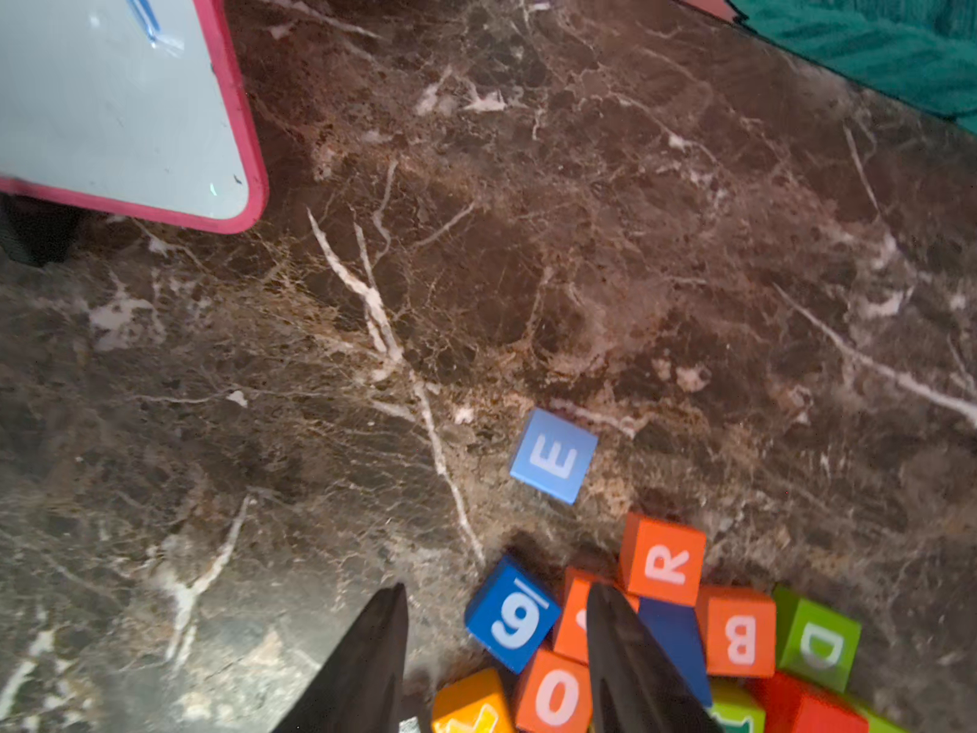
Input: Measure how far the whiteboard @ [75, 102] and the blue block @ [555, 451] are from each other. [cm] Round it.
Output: Best guess: 21 centimeters.
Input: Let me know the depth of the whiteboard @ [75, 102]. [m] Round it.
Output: 0.14 meters.
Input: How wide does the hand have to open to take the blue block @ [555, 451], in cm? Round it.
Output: Probably around 3 centimeters.
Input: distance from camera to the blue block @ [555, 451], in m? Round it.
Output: Its depth is about 0.18 meters.
